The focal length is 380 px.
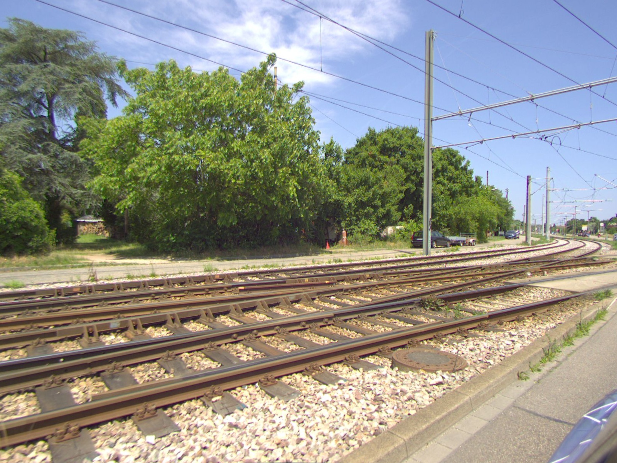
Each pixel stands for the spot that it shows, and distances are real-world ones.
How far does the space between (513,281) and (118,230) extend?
3640 cm

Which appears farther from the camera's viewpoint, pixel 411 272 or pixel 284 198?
pixel 284 198

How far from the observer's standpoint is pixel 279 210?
2025cm

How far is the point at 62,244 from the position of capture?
2777 cm

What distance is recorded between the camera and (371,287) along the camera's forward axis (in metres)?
9.89

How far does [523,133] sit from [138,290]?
59.5 feet

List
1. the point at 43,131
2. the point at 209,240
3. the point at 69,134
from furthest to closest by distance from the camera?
the point at 69,134, the point at 43,131, the point at 209,240

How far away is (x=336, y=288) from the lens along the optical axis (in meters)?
9.10

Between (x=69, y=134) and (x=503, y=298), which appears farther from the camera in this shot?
(x=69, y=134)

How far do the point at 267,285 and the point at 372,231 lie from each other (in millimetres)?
21594

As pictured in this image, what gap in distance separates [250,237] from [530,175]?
113 ft

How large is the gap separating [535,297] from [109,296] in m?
9.59

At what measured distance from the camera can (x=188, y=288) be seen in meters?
8.48

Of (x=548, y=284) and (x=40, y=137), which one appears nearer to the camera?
(x=548, y=284)

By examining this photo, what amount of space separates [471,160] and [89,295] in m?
44.4

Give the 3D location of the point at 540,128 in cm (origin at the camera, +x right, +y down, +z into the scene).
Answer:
(1048, -449, 1790)

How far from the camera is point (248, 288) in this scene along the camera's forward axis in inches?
348

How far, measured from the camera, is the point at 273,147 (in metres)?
18.3

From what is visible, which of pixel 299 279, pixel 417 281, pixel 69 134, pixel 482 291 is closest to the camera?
pixel 482 291

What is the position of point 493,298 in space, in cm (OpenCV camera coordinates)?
(430, 150, 919)

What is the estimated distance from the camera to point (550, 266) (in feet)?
52.6

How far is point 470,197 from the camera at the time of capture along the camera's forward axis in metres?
42.7

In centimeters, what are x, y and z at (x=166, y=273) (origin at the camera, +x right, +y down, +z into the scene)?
(-470, 132, 1240)
